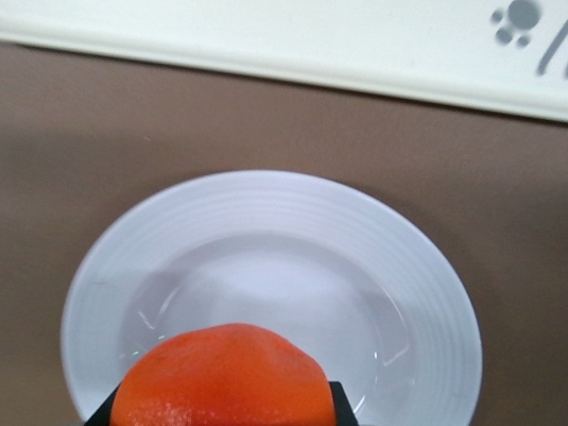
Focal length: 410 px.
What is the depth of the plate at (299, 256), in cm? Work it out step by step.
True size ≈ 20.6 cm
Edges: (72, 282), (477, 328)
Size in the image = √((477 − 72)² + (328 − 282)²) = 408 px
Depth = focal length × true size ÷ size in the image = 410 × 20.6 ÷ 408 = 20.7 cm
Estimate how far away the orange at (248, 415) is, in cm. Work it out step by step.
True size ≈ 6.3 cm
Edges: (110, 415), (333, 415)
Size in the image = 333 − 110 = 223 px
Depth = focal length × true size ÷ size in the image = 410 × 6.3 ÷ 223 = 11.6 cm
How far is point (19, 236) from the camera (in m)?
0.242
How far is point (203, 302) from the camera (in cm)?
22.9
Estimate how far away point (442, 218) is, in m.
0.213
